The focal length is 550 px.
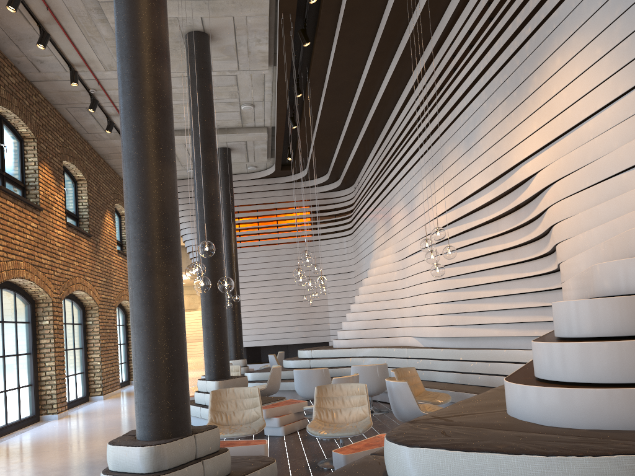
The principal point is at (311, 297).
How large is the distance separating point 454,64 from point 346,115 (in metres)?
4.54

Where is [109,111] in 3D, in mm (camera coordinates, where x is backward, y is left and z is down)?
(-11392, 4203, -3862)

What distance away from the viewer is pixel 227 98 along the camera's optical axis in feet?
36.5

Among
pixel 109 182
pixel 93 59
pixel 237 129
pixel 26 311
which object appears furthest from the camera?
pixel 109 182

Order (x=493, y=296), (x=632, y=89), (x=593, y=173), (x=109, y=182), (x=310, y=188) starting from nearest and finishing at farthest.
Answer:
1. (x=632, y=89)
2. (x=593, y=173)
3. (x=493, y=296)
4. (x=109, y=182)
5. (x=310, y=188)

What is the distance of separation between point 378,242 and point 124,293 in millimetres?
7694

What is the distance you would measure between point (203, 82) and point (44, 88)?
3.85 m

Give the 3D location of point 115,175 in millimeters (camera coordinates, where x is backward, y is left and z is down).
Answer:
(-15495, 5541, -3443)

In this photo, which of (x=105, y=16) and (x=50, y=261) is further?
(x=50, y=261)

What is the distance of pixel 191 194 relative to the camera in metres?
16.7

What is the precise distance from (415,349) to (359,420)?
3.73 metres

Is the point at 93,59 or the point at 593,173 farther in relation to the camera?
the point at 93,59

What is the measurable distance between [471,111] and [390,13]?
2079 millimetres

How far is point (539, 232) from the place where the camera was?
558 centimetres

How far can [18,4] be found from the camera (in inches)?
282

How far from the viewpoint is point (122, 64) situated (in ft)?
12.6

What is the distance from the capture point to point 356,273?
49.9 feet

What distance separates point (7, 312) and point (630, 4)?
9386mm

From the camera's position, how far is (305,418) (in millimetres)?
7603

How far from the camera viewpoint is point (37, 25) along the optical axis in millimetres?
8036

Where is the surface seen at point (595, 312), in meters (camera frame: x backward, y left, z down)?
(-2.39, -1.24, 0.07)

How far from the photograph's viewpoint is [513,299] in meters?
6.92
